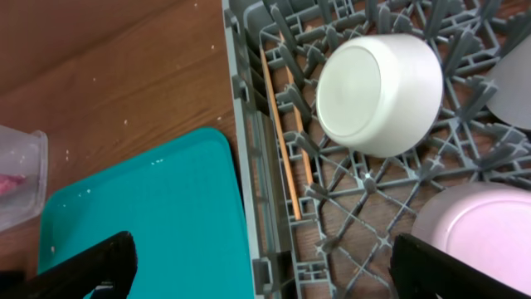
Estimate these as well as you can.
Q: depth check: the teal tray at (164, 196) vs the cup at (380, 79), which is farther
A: The teal tray
